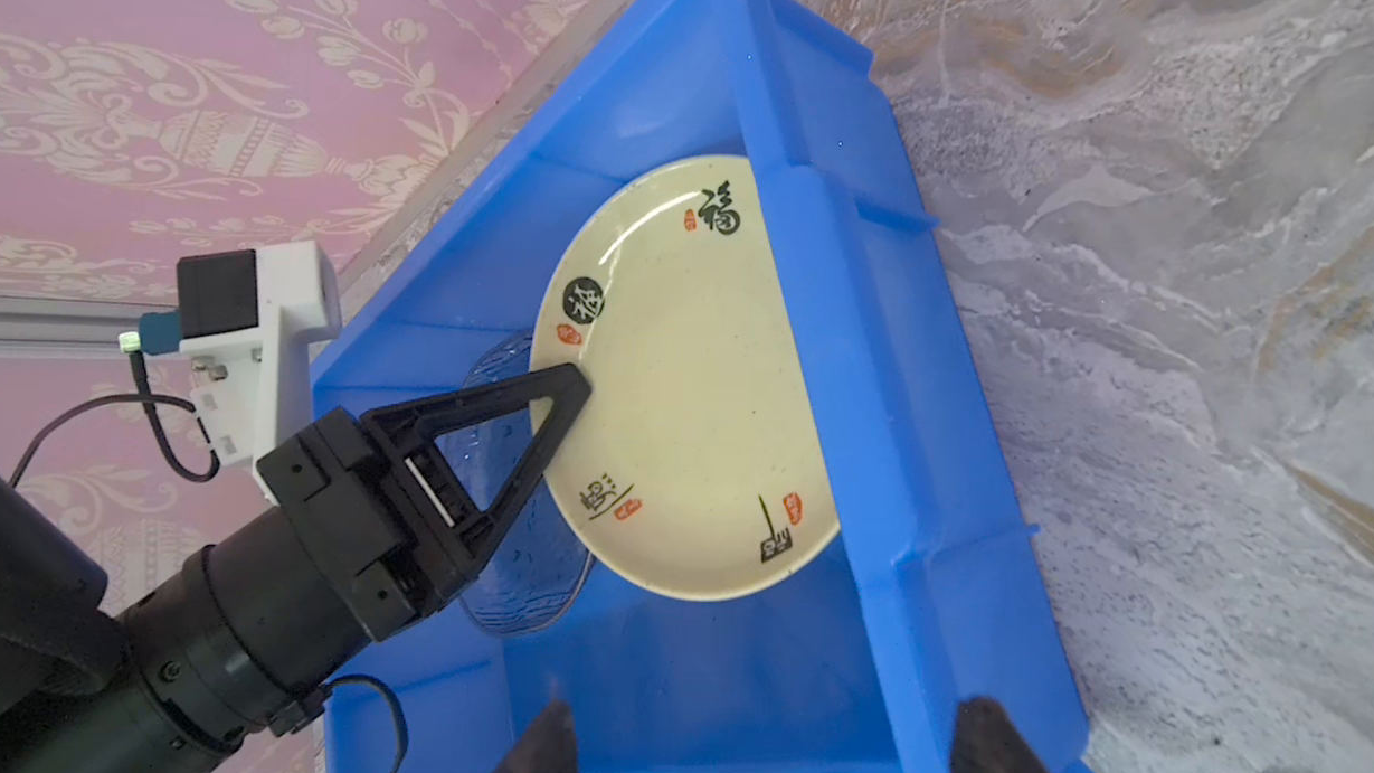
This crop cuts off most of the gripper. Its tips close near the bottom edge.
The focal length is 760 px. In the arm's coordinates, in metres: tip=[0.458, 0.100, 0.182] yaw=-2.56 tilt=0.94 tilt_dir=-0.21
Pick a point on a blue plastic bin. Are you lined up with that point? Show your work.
Blue plastic bin: at (766, 714)
Going straight down, the gripper lands at: (1161, 566)
Error right in the image ≈ -0.150 m
Error up in the image ≈ -0.069 m
Image right, in the arm's axes = (cos(yaw), sin(yaw)) = (cos(-2.56), sin(-2.56)) = (-0.836, -0.549)
Image up, in the arm's axes = (-sin(yaw), cos(yaw)) = (0.549, -0.836)
Move = error right × image right + error up × image up = -0.150 × (-0.836, -0.549) + (-0.069) × (0.549, -0.836) = (0.088, 0.140) m
Target = tip + move = (0.458, 0.100) + (0.088, 0.140) = (0.546, 0.240) m
Length of the move = √(0.088² + 0.140²) = 0.165 m
Lined up (within 0.02 m)? 0.165 ≥ 0.02, so no
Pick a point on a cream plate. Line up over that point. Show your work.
Cream plate: at (683, 477)
Going straight down, the gripper lands at: (1161, 566)
Error right in the image ≈ -0.158 m
Error up in the image ≈ 0.019 m
Image right, in the arm's axes = (cos(yaw), sin(yaw)) = (cos(-2.56), sin(-2.56)) = (-0.836, -0.549)
Image up, in the arm's axes = (-sin(yaw), cos(yaw)) = (0.549, -0.836)
Move = error right × image right + error up × image up = -0.158 × (-0.836, -0.549) + 0.019 × (0.549, -0.836) = (0.143, 0.071) m
Target = tip + move = (0.458, 0.100) + (0.143, 0.071) = (0.601, 0.171) m
Length of the move = √(0.143² + 0.071²) = 0.160 m
Lined up to begin with (within 0.02 m)? 0.160 ≥ 0.02, so no
